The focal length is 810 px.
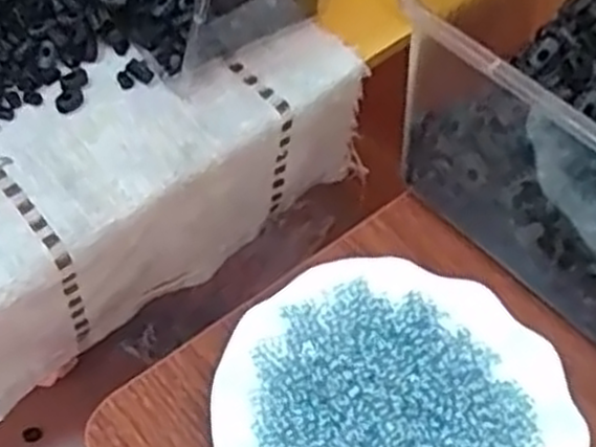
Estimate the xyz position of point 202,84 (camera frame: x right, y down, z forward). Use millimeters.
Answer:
(-72, -103, 609)

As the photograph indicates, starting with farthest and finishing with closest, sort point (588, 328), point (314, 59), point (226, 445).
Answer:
point (314, 59) > point (588, 328) > point (226, 445)

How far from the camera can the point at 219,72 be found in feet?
2.031

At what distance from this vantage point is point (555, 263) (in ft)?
1.585

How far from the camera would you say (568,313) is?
0.484 m

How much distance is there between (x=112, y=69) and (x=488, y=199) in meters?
0.295

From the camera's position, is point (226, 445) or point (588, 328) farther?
point (588, 328)

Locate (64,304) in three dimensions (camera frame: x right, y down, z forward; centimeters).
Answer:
(-16.6, 5.7, 55.6)

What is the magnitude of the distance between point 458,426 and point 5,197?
1.083 ft

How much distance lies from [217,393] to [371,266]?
0.390 ft

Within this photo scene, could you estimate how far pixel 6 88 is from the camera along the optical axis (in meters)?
0.582

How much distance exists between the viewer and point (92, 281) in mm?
556

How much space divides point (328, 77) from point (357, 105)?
0.056 metres

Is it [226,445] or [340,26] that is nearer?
[226,445]

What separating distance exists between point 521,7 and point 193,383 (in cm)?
48.7

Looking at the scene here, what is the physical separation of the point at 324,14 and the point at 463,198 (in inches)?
8.87

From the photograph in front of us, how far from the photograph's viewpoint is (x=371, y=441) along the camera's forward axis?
1.361 feet

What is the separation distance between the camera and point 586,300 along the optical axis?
1.556 feet

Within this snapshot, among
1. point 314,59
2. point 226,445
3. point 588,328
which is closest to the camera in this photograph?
point 226,445

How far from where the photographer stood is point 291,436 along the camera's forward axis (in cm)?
41.5

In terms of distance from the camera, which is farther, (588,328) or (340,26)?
(340,26)

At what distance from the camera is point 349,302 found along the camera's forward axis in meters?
0.463

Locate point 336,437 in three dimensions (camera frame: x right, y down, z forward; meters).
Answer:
(0.019, 0.110, 0.414)
